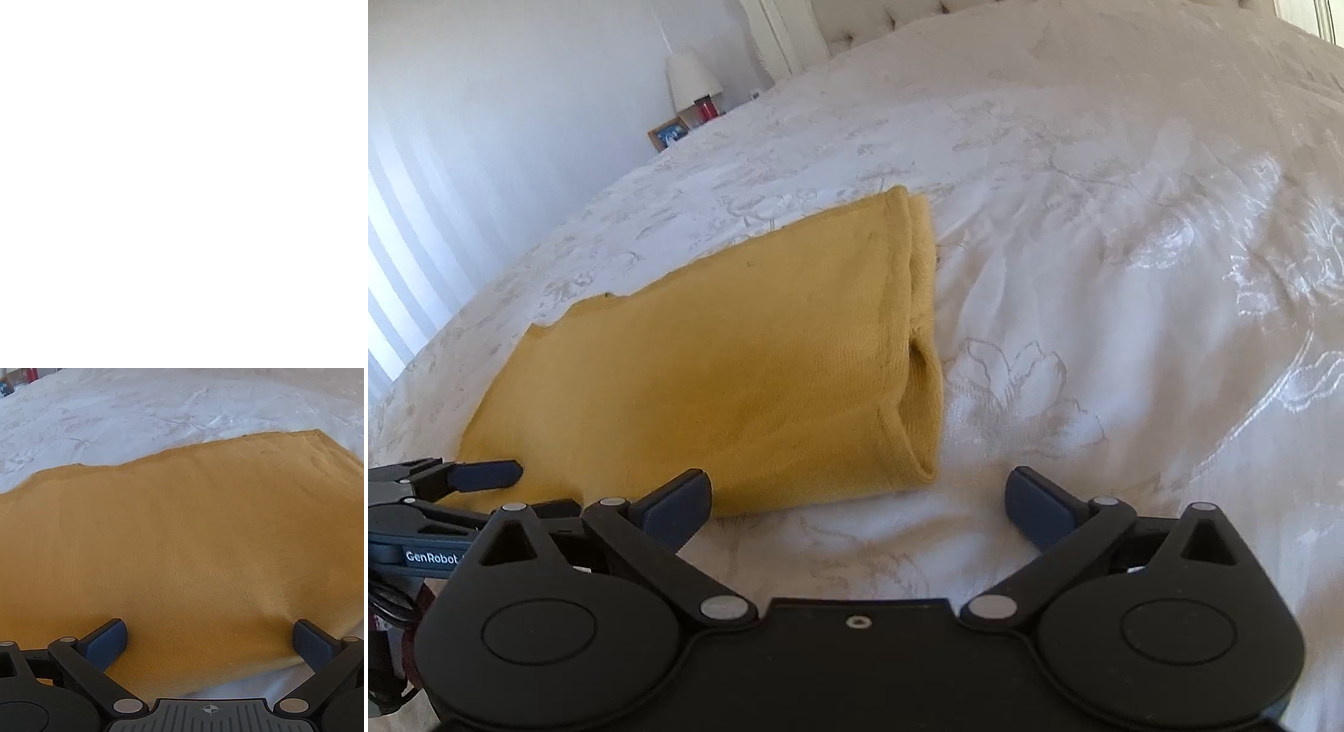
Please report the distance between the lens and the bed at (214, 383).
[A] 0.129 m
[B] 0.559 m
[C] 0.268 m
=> B
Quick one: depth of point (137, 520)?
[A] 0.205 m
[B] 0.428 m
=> A
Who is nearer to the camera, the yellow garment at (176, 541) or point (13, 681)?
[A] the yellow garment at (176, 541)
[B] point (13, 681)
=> B
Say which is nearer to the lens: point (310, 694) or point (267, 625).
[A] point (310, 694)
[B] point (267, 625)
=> A
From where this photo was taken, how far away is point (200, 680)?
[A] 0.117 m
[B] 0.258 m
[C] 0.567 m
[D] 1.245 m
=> A
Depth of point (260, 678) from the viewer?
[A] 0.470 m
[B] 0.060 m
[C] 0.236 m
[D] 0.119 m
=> D
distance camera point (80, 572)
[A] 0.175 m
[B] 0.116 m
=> A
